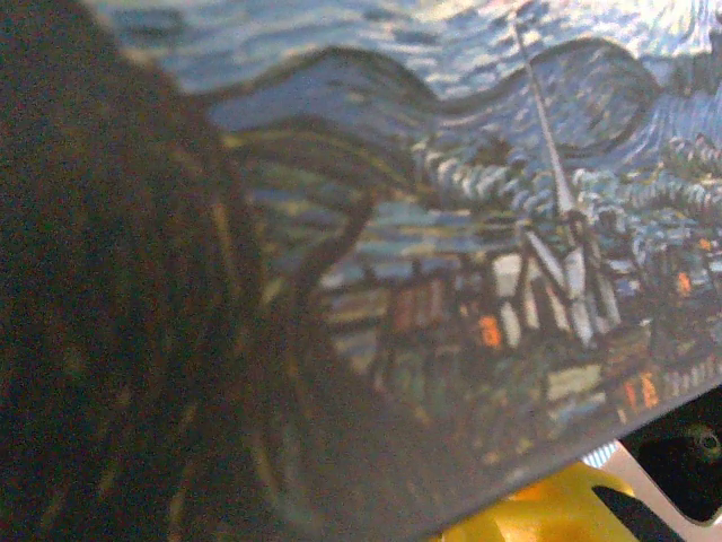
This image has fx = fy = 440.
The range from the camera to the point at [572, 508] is 58 millimeters.
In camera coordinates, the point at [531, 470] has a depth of 59 millimeters.
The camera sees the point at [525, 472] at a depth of 58 millimeters.
